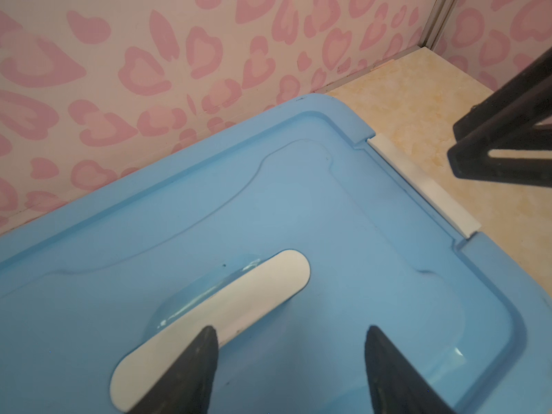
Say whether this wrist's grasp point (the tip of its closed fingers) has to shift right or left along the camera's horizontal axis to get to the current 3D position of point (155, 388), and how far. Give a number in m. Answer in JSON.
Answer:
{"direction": "left", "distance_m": 0.037}

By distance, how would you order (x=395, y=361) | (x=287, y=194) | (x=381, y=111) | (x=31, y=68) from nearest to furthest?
(x=395, y=361) < (x=287, y=194) < (x=31, y=68) < (x=381, y=111)

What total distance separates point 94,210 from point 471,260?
0.245 m

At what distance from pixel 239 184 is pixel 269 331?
0.095 m

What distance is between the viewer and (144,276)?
0.145 metres

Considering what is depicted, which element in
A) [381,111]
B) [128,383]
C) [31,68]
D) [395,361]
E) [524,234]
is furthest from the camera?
[381,111]

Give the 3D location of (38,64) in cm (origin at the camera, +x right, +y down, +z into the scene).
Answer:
(-26.7, -15.1, 27.6)

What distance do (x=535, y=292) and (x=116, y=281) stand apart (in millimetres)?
247

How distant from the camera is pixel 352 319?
126 mm

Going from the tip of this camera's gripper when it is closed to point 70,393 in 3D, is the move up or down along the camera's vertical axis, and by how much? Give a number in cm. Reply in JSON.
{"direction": "down", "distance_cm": 3.6}

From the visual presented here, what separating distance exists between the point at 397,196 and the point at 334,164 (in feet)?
0.166

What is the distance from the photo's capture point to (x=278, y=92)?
46.8 cm

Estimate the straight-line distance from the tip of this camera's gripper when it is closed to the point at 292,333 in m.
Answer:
0.033

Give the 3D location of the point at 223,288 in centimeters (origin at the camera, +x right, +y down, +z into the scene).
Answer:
(-3.0, 4.4, 13.5)

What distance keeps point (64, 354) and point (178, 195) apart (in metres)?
0.100

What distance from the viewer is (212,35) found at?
34.0 centimetres

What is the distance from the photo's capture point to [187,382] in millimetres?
70

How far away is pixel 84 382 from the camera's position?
122mm

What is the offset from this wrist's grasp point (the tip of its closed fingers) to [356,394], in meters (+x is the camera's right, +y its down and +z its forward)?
(0.035, 0.035, 0.017)

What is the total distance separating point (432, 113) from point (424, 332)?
45.7 centimetres

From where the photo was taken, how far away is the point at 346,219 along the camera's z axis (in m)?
0.154

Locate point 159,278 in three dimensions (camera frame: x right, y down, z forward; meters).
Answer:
(-0.069, 0.040, 0.143)

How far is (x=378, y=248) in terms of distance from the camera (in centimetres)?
14.4

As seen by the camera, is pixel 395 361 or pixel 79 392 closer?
pixel 395 361

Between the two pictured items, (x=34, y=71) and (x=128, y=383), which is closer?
(x=128, y=383)

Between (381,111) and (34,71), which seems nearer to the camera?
(34,71)

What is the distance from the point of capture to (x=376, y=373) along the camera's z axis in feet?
0.262
